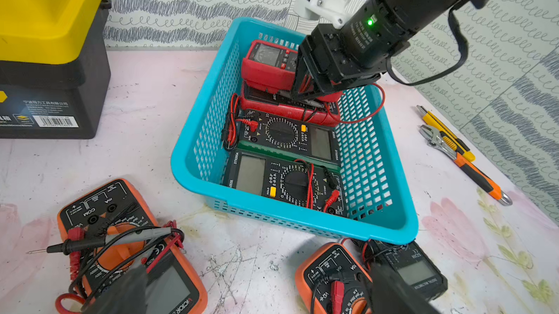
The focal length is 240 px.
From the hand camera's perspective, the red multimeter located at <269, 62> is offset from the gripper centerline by 2.9 centimetres up.
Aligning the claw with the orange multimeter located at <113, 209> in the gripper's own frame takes 15.8 centimetres to the left and 8.4 centimetres down.
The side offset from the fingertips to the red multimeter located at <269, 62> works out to 1.8 centimetres to the right.
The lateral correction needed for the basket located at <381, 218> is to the right.
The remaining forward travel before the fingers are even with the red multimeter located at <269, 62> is 34.8 centimetres.
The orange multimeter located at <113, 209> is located 22.5 centimetres from the end effector's fingertips.
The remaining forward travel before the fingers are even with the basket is 15.1 centimetres.
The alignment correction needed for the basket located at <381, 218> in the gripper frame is 14.5 centimetres to the right and 10.8 centimetres down.
